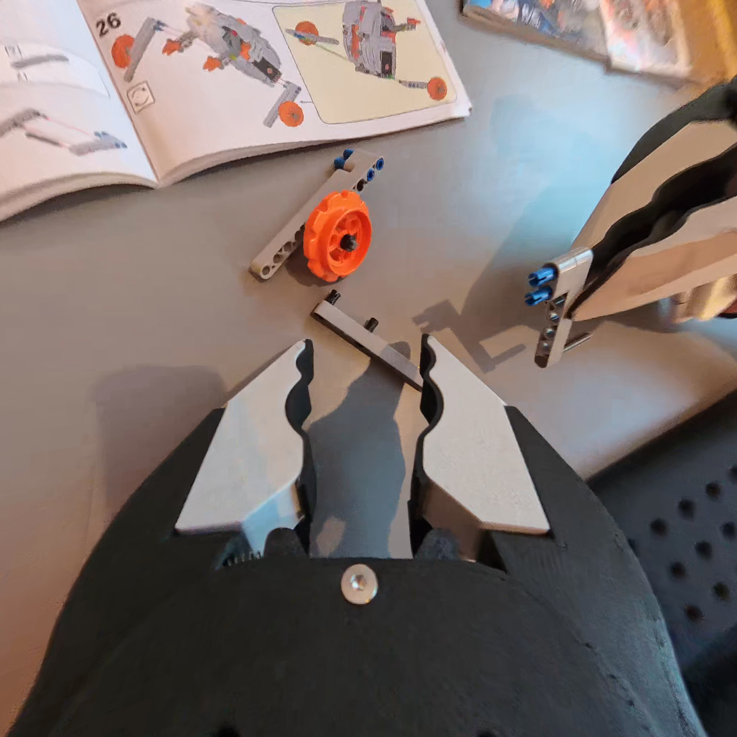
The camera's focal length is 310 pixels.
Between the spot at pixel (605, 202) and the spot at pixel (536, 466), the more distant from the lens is the spot at pixel (605, 202).
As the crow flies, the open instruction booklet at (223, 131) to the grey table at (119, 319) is 10 cm.
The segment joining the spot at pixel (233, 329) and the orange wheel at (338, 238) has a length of 7 cm.
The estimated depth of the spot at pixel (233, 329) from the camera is 15 cm.
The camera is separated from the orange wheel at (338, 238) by 14 cm.
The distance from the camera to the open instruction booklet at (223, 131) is 15 cm.
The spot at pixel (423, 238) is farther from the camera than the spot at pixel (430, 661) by 13 cm.
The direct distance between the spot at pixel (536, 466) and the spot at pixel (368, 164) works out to 16 cm.
